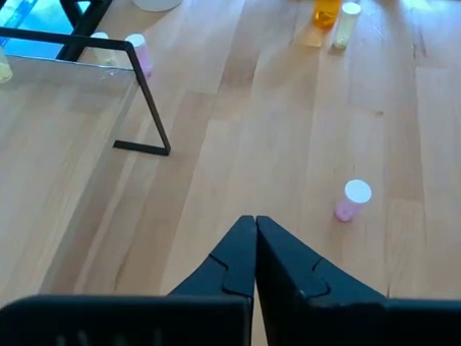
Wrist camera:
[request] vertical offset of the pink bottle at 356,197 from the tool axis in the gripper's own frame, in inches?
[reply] It's 3.1in down in the gripper's frame.
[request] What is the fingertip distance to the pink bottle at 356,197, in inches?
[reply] It measures 9.9in.
